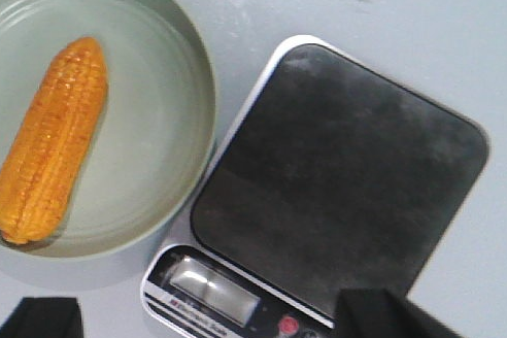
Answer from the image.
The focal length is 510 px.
Query: Suppose a robot drags the corn a little to the right. Relative to the image, is that toward the centre or away from the centre? Format: JSON
Result: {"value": "toward the centre"}
Query: To centre the scale at pixel x=337, y=180 by trimming the frame, which side should I trim, left or right? Format: JSON
Result: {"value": "left"}
